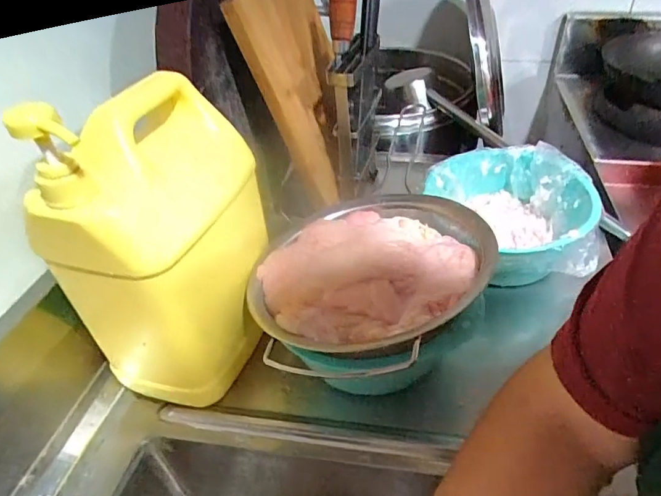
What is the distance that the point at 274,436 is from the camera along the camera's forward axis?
1.501 feet

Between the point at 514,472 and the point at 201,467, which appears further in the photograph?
the point at 201,467

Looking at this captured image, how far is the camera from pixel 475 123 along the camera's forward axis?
2.721ft

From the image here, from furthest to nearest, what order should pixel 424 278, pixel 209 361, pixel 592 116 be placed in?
pixel 592 116 → pixel 209 361 → pixel 424 278

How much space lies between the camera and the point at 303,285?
43.7cm

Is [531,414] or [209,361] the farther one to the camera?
[209,361]

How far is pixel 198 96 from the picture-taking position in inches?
16.70

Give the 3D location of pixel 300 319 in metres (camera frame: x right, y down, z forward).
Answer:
(-0.025, 0.063, 0.403)

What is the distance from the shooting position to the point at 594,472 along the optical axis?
29.1 centimetres

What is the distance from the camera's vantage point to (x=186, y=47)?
0.473 meters

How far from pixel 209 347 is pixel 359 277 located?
0.532ft

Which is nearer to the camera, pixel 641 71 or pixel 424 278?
pixel 424 278

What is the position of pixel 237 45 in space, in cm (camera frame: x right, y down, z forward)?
(-10.1, -22.1, 50.9)

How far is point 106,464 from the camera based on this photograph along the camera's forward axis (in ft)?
1.492

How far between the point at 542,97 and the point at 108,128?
1216 millimetres

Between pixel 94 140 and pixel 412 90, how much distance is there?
0.683 metres

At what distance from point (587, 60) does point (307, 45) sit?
76.6 centimetres

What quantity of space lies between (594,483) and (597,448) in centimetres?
2.3

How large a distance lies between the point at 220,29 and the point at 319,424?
16.66 inches

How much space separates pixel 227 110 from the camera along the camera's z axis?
0.560 metres

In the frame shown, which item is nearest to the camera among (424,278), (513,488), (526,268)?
(513,488)

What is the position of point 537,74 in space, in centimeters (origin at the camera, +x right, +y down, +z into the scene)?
(55.8, -46.8, 118.8)

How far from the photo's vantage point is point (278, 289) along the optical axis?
45.0 centimetres
